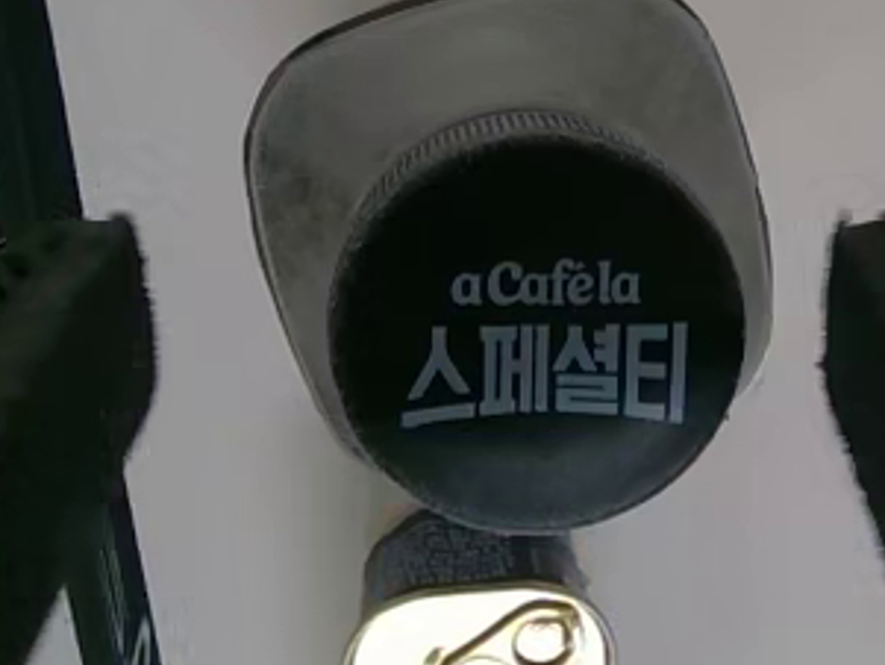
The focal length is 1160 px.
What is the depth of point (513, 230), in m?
0.106
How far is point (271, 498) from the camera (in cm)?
27.7
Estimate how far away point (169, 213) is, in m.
0.264
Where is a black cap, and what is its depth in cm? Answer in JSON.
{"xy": [533, 319], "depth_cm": 10.7}
